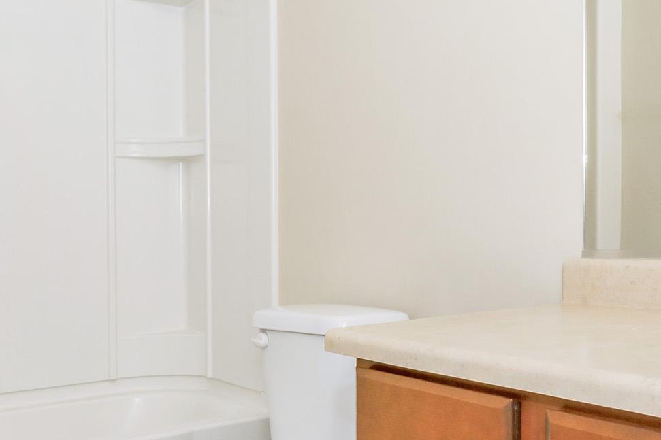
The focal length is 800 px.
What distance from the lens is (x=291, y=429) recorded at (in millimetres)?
2000

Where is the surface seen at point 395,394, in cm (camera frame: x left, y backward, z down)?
(-10, -113, 25)

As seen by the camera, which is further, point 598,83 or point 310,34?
point 310,34

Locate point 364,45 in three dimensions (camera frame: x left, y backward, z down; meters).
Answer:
(-0.10, -2.23, -0.47)

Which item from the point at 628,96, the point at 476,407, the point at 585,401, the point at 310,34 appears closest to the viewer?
the point at 585,401

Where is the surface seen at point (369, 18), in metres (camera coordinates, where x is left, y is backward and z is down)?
(-0.12, -2.21, -0.53)

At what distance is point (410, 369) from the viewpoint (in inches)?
44.5

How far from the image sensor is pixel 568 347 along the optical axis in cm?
99

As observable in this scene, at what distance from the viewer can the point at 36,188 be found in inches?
118

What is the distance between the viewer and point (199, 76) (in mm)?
3159

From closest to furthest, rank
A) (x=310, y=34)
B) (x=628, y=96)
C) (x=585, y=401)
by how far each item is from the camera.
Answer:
1. (x=585, y=401)
2. (x=628, y=96)
3. (x=310, y=34)

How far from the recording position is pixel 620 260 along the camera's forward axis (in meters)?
1.44

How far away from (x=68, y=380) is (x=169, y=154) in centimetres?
91

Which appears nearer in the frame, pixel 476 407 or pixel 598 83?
pixel 476 407

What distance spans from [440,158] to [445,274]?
0.93ft

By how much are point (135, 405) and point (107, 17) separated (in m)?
1.43

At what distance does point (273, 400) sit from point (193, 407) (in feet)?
3.32

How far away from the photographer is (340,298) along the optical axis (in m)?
2.31

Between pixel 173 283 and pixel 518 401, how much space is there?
244 cm

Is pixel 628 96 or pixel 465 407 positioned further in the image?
pixel 628 96

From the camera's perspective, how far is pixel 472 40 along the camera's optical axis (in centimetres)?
186

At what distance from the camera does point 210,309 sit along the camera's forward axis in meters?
3.06

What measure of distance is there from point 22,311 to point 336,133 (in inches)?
53.4
